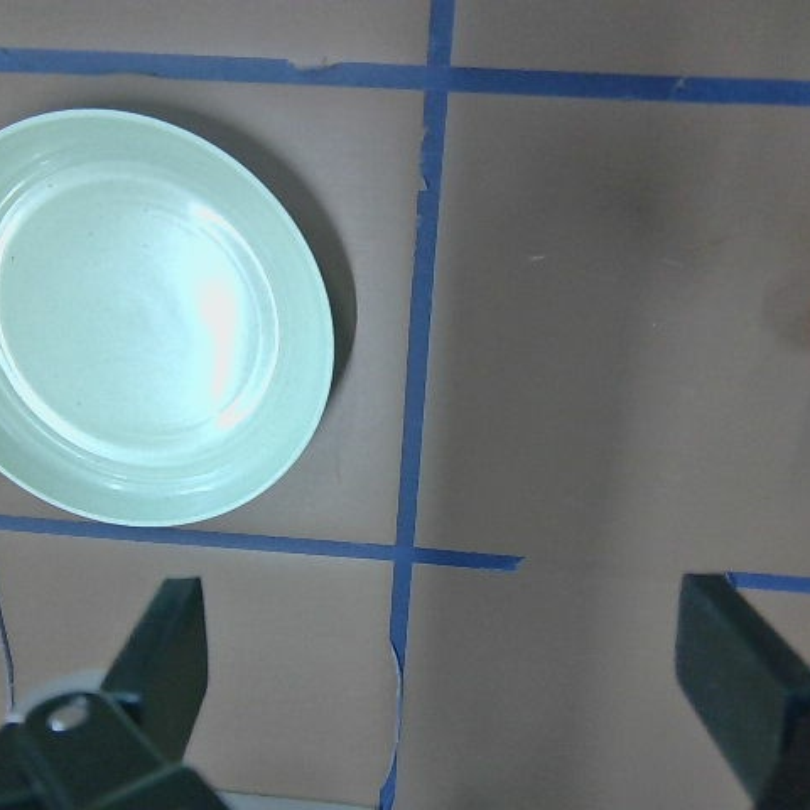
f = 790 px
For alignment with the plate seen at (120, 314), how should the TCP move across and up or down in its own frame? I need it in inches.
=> left by 5.6 inches and up by 1.4 inches
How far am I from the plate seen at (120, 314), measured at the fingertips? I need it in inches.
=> 10.7 inches
